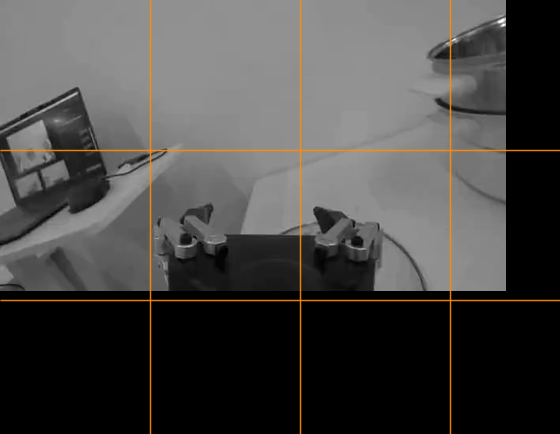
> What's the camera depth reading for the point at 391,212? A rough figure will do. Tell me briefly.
About 452 mm.
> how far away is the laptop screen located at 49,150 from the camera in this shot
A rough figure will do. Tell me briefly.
Looks like 762 mm.
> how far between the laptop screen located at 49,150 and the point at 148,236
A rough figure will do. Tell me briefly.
473 mm or so.
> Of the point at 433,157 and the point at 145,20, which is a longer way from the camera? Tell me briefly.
Farther: the point at 145,20
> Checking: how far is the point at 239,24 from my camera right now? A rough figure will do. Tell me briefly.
About 678 mm.
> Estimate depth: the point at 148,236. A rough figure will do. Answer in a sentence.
I'd estimate 1026 mm.
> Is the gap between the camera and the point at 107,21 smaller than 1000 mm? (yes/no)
yes
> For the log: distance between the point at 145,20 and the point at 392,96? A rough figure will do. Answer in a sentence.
They're about 697 mm apart.
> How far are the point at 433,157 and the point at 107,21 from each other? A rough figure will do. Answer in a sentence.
It's about 902 mm.
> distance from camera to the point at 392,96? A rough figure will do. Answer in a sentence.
I'd say 672 mm.
